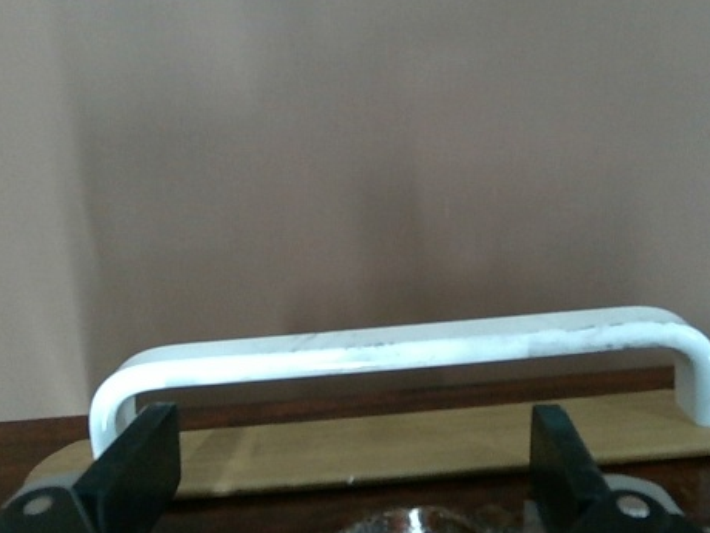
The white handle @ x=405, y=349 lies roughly 0.028 meters from the fingertips.
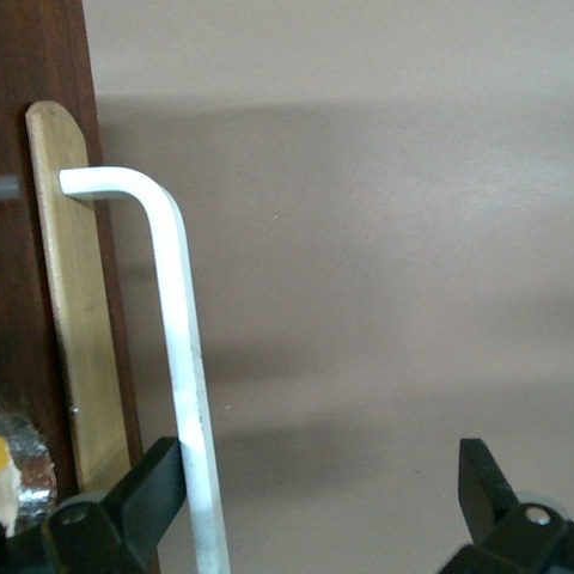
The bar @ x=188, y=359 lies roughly 0.063 meters from the fingertips.
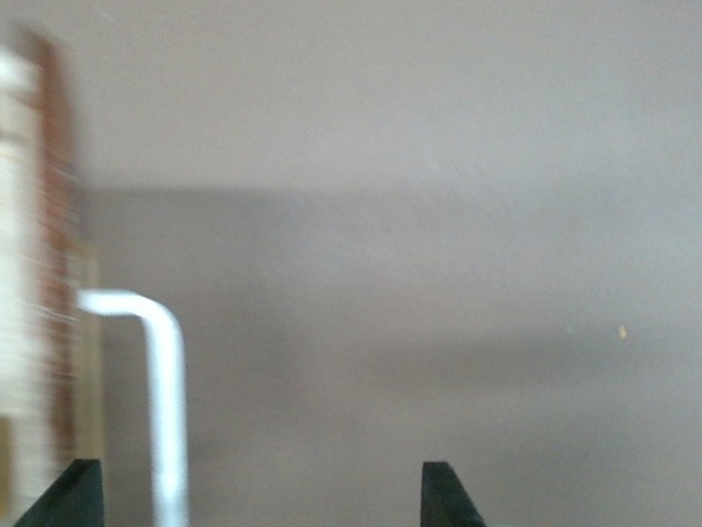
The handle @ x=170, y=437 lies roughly 0.199 meters from the fingertips.
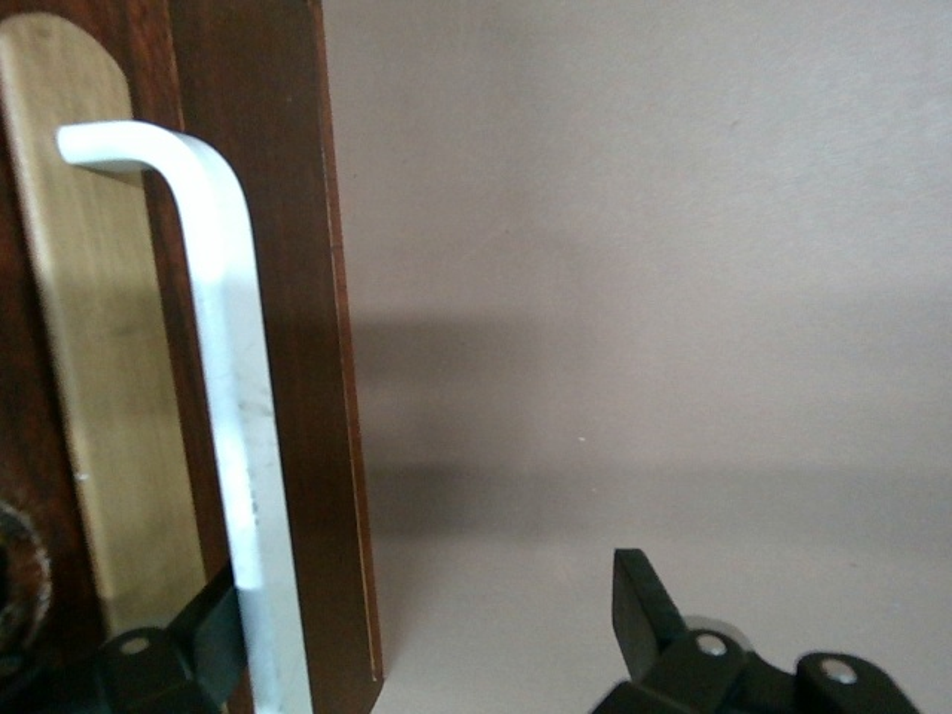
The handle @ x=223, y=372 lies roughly 0.089 meters from the fingertips.
